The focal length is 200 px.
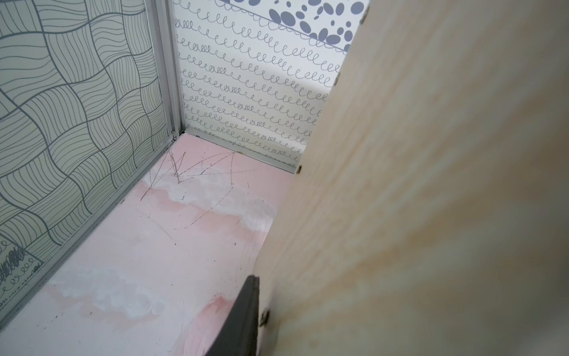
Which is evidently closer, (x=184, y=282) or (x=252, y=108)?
(x=184, y=282)

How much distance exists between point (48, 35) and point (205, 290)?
349 millimetres

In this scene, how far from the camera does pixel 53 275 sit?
0.267 metres

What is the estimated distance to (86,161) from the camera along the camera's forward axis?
318mm

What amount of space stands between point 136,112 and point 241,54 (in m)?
0.230

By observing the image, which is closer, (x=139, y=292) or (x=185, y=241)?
(x=139, y=292)

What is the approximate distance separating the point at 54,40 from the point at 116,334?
336mm

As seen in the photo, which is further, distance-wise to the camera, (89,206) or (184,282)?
(89,206)

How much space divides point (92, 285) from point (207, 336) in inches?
6.61

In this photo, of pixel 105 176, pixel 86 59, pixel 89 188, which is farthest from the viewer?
pixel 105 176

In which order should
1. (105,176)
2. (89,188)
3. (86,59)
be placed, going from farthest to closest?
(105,176) > (89,188) > (86,59)

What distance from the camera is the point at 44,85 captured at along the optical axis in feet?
0.767

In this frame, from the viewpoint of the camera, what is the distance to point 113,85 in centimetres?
32.1

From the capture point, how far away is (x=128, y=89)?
13.78 inches

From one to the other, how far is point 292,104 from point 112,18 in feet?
1.003

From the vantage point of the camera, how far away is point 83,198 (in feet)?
1.091

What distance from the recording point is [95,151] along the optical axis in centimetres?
32.7

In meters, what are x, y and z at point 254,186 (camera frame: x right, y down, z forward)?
(-0.059, 0.026, 0.436)

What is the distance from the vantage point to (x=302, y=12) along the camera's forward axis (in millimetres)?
315

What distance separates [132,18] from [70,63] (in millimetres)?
121

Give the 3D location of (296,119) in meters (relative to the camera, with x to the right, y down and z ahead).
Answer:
(0.033, -0.113, 0.440)

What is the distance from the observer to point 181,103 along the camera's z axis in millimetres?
470

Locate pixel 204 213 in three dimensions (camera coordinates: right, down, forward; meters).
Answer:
(-0.142, 0.069, 0.371)
